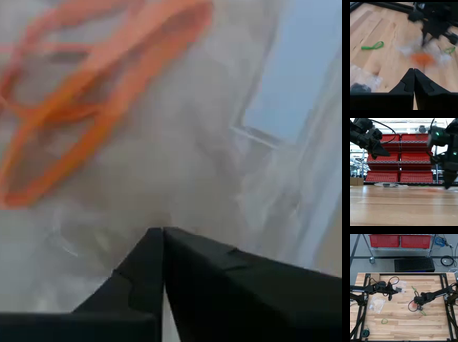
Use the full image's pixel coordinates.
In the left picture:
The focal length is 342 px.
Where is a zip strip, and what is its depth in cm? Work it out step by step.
Location: (296, 64)
Edge pixels: (272, 51), (326, 71)
Span in the image = √((326 − 272)² + (71 − 51)²) = 58 px
Real span ≈ 1.9 cm
Depth = focal length × real span ÷ span in the image = 342 × 1.9 ÷ 58 = 11.2 cm
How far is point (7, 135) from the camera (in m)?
0.103
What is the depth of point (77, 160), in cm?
10.5
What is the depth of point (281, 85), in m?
0.106
